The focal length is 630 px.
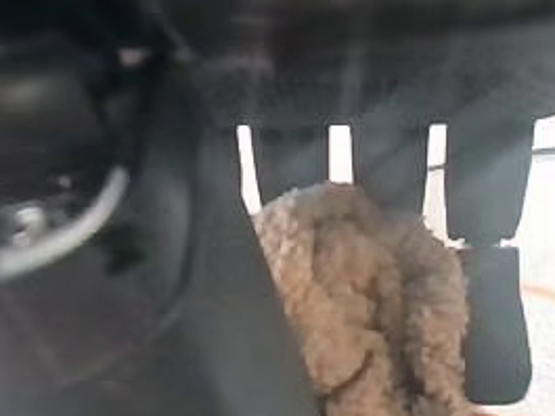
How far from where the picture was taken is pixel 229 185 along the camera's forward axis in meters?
0.063

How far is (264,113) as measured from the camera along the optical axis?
68 millimetres

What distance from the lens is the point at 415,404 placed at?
0.291 ft

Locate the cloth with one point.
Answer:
(384, 345)

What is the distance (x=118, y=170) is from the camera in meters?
0.053

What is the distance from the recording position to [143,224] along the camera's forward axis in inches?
2.06

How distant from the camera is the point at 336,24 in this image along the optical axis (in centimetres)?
5.4

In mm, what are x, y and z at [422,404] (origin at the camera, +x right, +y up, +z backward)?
(21, -29, -89)

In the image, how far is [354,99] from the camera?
6.7cm

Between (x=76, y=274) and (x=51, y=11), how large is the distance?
0.068ft

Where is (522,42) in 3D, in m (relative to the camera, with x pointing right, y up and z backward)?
(0.021, 0.014, -0.055)

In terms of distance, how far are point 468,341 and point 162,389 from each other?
6.0 cm

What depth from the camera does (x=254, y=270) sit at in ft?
0.211

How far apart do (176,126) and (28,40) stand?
1.3 centimetres
